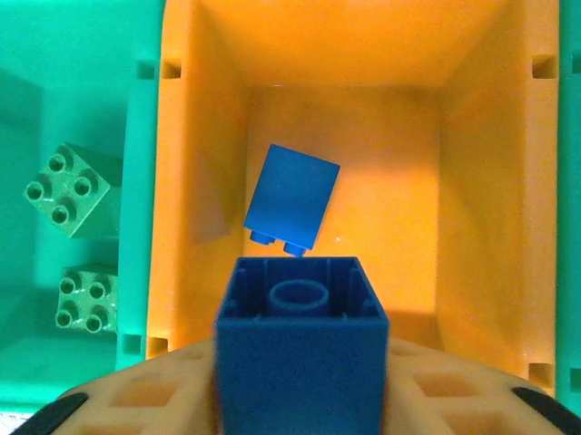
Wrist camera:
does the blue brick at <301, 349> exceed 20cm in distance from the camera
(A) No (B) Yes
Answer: A
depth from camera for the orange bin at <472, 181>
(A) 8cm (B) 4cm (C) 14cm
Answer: C
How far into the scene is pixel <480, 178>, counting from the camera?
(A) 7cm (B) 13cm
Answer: B
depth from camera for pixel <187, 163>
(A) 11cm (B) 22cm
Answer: A
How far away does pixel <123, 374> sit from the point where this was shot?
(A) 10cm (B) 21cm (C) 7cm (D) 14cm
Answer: C
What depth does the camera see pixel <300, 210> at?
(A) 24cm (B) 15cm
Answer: B
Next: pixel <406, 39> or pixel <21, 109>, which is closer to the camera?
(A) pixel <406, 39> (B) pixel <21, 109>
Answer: A
